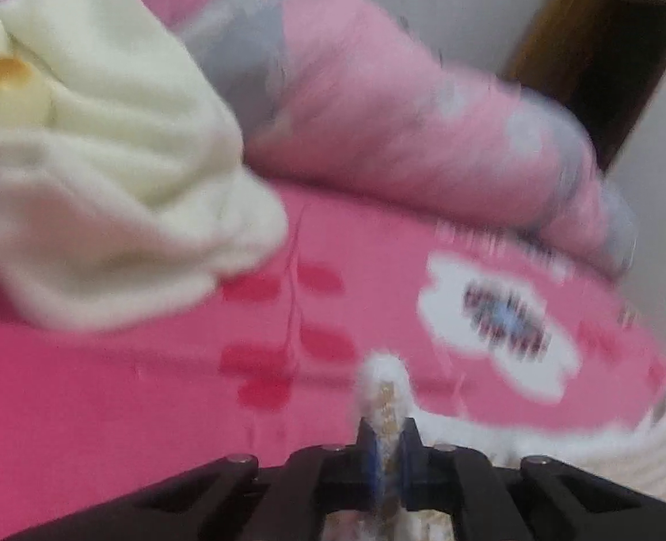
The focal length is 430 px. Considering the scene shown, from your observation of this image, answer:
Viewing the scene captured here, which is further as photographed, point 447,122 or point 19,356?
point 447,122

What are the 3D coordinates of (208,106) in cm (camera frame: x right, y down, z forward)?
(-10.4, -13.5, 32.4)

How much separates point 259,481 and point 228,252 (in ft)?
0.848

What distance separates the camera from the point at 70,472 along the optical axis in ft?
0.480

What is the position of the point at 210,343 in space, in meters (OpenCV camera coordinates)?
(-0.078, 0.044, 0.260)

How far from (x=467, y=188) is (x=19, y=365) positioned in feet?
1.950

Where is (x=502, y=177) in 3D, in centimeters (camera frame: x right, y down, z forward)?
(26.2, -15.3, 63.0)

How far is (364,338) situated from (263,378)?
10.7cm

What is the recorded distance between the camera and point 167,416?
0.652 ft

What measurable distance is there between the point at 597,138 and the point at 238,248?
233.8cm

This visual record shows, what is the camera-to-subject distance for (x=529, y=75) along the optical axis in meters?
1.995

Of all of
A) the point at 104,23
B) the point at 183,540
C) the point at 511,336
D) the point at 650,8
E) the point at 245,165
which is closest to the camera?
the point at 183,540

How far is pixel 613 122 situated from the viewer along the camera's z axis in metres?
1.876

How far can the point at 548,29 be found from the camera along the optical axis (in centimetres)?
182.6

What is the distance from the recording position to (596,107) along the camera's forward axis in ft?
6.630

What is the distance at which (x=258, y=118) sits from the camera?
47.6cm

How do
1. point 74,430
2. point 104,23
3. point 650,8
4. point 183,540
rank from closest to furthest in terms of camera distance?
point 183,540 → point 74,430 → point 104,23 → point 650,8

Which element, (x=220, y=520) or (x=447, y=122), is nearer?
(x=220, y=520)

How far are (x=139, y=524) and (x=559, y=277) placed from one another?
0.828 m

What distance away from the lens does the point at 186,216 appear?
0.951 feet

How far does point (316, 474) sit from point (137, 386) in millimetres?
157

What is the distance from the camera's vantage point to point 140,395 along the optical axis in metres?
0.202
